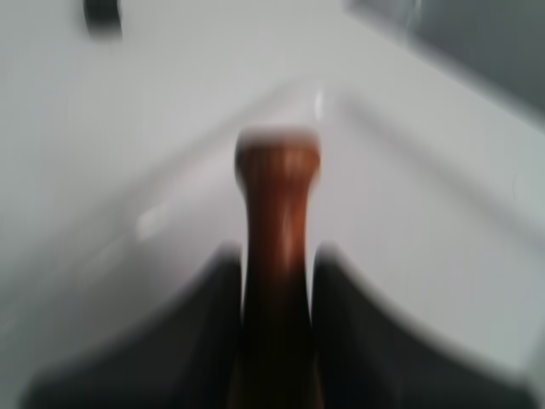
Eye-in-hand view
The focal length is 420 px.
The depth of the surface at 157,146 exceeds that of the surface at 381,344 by 168 mm.
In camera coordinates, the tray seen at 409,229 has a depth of 226 mm.
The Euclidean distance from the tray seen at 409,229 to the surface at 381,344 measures 165 mm.
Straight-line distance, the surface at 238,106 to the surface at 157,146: 57 mm.
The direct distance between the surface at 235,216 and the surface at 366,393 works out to 160 mm.
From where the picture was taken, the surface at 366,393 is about 62 mm away.
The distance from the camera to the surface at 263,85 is 277 mm.
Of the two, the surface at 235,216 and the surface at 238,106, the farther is the surface at 238,106.
